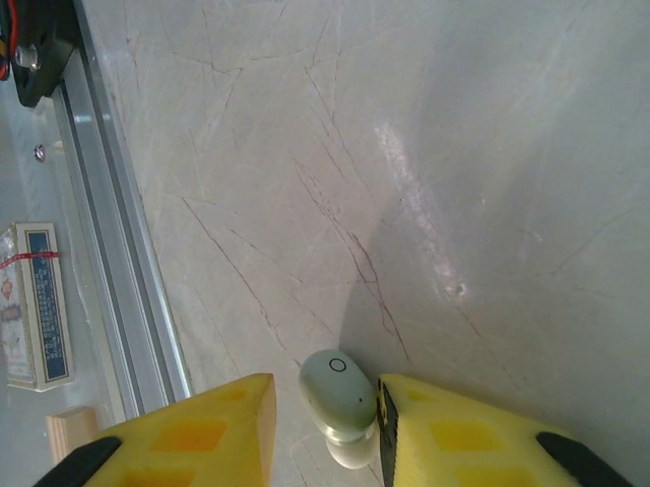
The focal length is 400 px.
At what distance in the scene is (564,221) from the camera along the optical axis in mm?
69

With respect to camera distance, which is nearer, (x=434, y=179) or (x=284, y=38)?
(x=434, y=179)

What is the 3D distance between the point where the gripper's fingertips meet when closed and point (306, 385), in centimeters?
0.6

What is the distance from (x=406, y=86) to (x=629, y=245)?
0.051 meters

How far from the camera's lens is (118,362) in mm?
188

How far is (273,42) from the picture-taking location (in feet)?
0.362

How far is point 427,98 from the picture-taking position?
0.083m

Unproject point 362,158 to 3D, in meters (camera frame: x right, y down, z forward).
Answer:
(0.010, -0.020, 0.094)

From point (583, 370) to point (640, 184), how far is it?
3.2 centimetres

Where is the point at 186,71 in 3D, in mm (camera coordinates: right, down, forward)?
(-47, -60, 138)

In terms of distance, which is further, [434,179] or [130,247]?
[130,247]

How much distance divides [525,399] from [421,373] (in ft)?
0.069

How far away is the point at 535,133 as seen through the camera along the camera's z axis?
71 millimetres

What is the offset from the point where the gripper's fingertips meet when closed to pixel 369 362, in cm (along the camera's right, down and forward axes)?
(1.0, -0.6, 0.4)

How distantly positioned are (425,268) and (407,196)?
0.64 inches

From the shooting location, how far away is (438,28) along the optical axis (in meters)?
0.081

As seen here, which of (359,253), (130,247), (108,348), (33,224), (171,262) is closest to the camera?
(359,253)

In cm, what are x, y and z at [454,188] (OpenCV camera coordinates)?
(2.7, -1.2, 8.1)

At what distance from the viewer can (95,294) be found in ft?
0.654

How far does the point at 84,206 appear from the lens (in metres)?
0.202

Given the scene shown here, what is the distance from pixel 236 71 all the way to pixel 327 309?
7.7 cm

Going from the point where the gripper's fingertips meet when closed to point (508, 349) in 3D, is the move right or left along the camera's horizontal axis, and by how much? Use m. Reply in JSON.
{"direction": "right", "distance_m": 0.035}

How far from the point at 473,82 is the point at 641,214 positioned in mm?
37

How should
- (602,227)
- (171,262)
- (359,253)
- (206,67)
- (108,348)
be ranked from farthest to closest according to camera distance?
(108,348), (171,262), (206,67), (359,253), (602,227)

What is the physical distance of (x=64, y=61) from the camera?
0.203m

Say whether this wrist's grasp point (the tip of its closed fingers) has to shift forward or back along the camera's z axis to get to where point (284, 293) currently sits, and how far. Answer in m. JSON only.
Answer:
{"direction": "forward", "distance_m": 0.021}

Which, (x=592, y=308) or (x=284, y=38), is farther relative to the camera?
(x=284, y=38)
